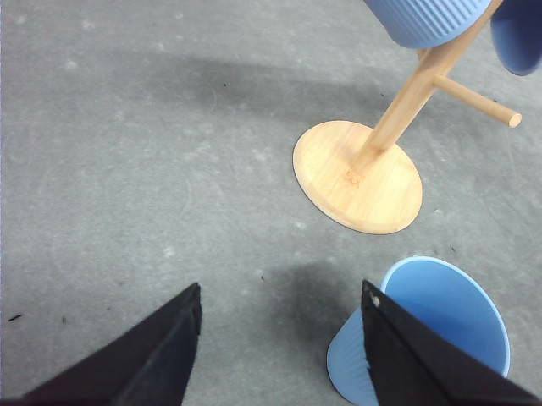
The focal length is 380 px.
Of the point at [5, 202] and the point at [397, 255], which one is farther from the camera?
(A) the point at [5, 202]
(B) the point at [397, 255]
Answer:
B
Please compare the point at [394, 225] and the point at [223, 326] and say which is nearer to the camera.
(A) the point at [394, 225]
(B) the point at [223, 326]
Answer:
B
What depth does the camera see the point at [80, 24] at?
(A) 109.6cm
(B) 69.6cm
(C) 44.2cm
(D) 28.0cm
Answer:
C
